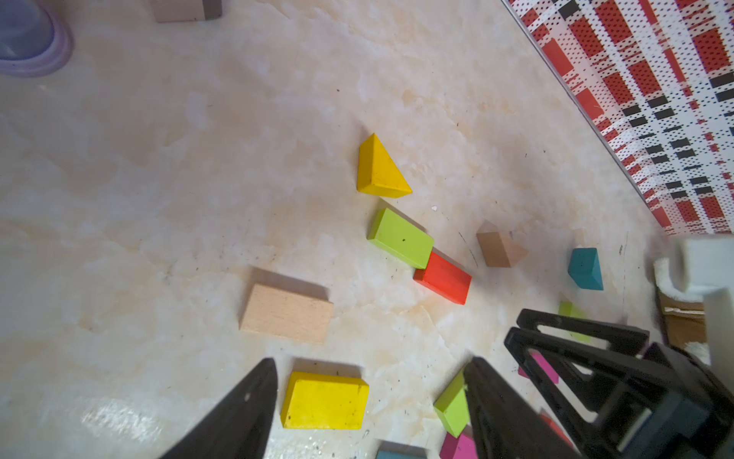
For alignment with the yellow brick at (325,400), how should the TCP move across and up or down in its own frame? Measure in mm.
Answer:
left by 33 mm / down by 102 mm
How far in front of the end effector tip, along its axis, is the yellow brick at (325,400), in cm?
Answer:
5.2 cm
